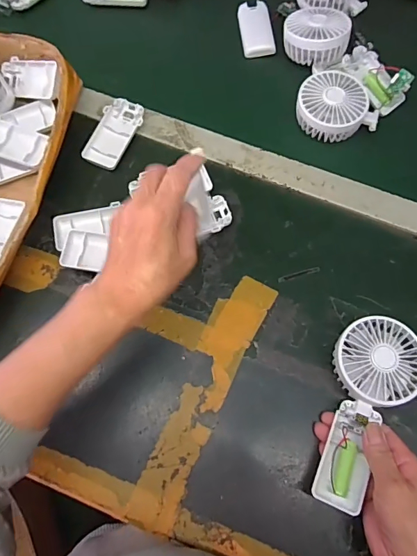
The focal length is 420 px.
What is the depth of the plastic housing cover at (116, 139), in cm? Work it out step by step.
Endpoints: (130, 101), (97, 166)
Physical span ≈ 9.2 cm
Apparent span = √((130 − 97)² + (166 − 101)²) = 73 px
Distance = focal length × physical span ÷ apparent span = 420 × 9.2 ÷ 73 = 52.9 cm
